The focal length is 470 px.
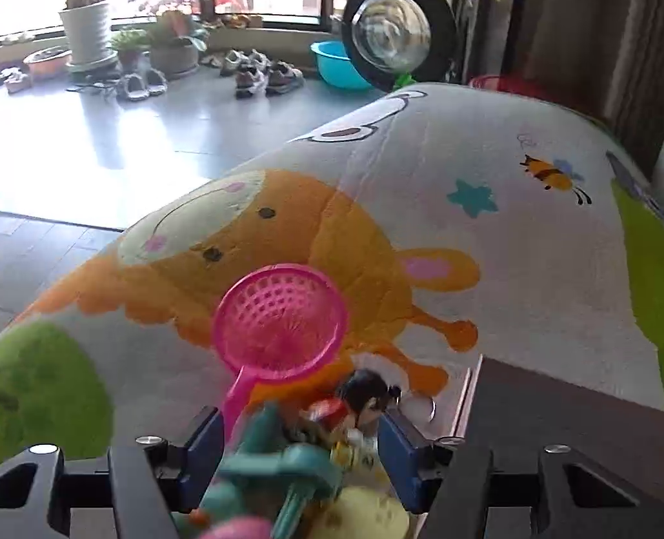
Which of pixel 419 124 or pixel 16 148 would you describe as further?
pixel 16 148

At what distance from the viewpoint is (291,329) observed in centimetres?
28.5

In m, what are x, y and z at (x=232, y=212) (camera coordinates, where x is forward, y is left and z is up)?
(0.395, 0.082, 0.048)

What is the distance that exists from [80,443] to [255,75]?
2125 millimetres

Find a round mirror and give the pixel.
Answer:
[399,33]

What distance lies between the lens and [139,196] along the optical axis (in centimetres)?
138.5

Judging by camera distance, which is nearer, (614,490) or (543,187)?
(614,490)

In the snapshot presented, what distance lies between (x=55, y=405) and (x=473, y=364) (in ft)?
0.89

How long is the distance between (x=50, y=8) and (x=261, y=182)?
3.15 meters

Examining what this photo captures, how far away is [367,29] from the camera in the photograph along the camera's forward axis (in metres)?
1.68

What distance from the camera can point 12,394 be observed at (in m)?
0.25

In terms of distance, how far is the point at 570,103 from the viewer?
73.3 centimetres

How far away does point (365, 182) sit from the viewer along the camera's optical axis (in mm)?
423

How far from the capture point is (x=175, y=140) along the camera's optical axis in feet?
5.56

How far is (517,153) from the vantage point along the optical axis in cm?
46.7

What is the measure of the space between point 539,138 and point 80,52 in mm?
2618

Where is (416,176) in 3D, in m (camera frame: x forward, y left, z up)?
(0.431, -0.078, 0.085)
